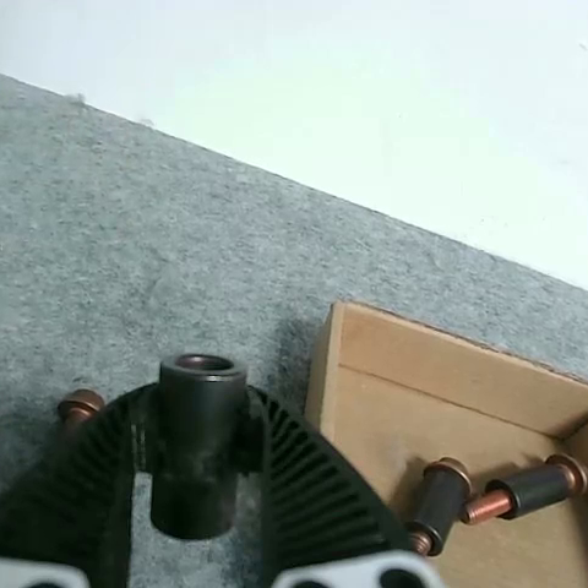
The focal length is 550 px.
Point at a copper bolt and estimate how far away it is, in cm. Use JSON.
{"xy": [82, 403], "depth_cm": 22.7}
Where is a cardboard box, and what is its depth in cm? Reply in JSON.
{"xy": [406, 395], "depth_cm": 29.4}
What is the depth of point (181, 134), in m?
0.46
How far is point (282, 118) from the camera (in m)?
0.43
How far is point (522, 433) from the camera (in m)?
0.29
